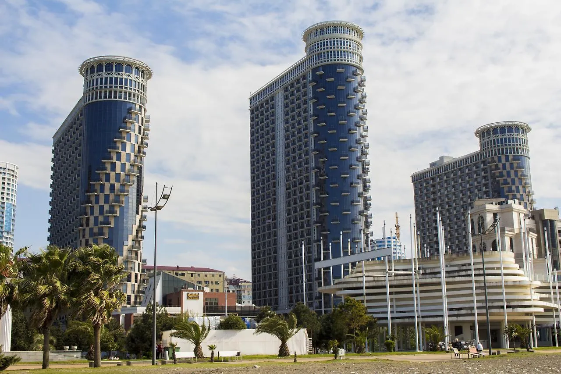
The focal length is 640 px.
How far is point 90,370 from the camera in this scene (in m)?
37.9

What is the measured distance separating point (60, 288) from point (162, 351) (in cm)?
2088

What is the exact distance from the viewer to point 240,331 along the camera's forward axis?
63.5m

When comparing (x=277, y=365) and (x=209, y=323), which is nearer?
(x=277, y=365)

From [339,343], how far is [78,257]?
135ft

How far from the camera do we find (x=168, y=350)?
5888 cm

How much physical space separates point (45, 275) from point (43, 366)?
554 cm

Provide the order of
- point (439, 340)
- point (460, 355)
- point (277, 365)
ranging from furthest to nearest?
point (439, 340), point (460, 355), point (277, 365)

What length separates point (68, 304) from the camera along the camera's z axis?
39750 millimetres

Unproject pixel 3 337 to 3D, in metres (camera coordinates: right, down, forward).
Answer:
(-18.91, 10.29, 43.97)

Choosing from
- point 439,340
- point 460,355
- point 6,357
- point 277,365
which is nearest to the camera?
point 6,357

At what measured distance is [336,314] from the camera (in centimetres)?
7588

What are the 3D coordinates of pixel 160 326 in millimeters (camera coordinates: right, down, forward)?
(-12856, 14940, 68875)

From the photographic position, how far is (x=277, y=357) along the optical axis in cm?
5775

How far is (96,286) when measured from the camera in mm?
40594

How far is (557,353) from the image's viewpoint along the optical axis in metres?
60.4

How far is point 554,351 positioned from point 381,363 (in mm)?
28773

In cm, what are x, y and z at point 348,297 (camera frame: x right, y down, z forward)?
(804, 1316, 7650)

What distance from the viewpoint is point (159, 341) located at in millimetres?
66688

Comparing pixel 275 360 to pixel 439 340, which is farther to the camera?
pixel 439 340

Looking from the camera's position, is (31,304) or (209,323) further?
(209,323)

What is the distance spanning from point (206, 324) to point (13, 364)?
28.2 metres

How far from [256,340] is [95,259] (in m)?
27.4
